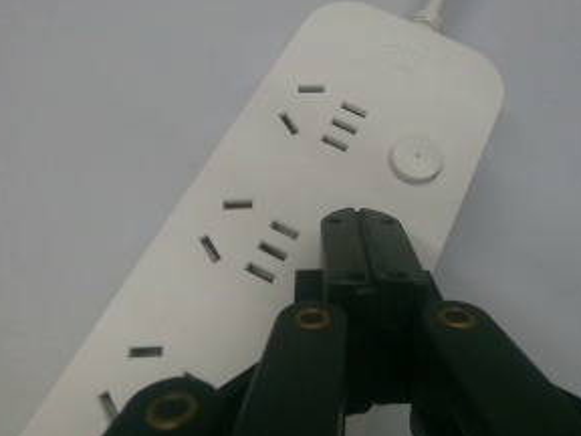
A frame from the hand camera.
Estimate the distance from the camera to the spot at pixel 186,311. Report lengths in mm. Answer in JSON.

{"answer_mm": 105}

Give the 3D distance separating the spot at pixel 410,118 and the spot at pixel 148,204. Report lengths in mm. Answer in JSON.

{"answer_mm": 89}

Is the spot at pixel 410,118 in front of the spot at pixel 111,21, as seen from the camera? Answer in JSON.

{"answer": true}

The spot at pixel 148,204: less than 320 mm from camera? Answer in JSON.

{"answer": true}

